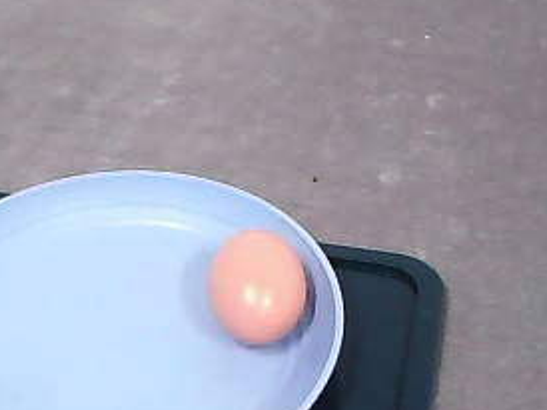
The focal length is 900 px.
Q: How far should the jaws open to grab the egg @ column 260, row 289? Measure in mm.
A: 42
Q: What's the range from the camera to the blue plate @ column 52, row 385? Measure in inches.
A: 15.4
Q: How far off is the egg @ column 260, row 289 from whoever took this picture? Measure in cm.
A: 37.9
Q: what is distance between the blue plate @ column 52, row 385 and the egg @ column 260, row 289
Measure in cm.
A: 9.9
